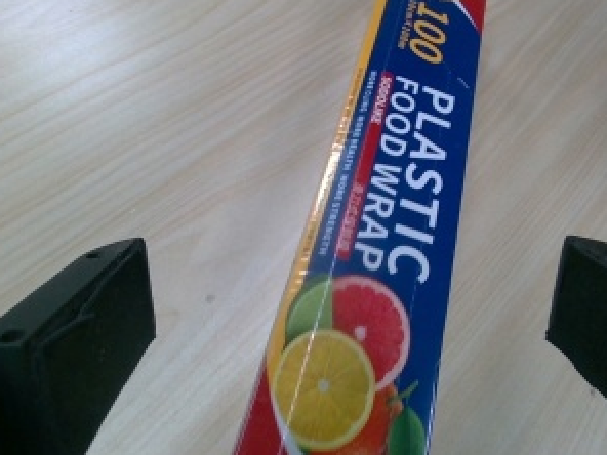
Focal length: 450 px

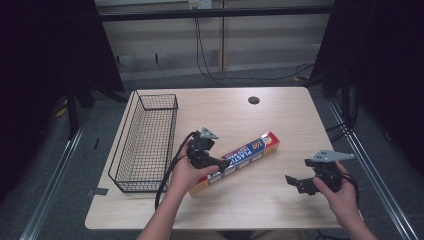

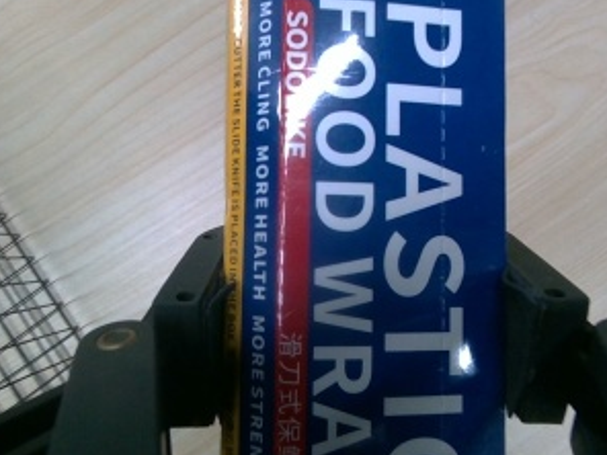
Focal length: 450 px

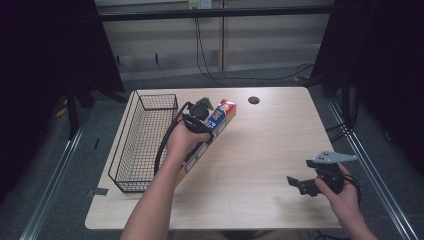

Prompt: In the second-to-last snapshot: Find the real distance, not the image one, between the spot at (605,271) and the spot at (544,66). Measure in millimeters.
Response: About 107 millimeters

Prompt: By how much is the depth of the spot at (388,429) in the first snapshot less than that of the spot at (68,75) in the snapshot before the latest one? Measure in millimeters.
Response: 100 millimeters

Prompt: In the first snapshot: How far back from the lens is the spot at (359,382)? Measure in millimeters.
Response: About 126 millimeters

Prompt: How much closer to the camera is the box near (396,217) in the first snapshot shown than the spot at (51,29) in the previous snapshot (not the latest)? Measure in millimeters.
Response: 72 millimeters

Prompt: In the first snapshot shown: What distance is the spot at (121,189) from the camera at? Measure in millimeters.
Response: About 205 millimeters

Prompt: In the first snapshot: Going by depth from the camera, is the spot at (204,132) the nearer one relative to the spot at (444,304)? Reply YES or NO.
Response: NO

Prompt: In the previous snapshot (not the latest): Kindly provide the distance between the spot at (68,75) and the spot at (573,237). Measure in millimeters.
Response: About 263 millimeters

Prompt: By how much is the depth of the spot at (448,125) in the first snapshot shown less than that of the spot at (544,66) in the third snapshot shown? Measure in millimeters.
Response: 51 millimeters

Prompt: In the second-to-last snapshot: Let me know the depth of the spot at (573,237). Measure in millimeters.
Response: About 218 millimeters

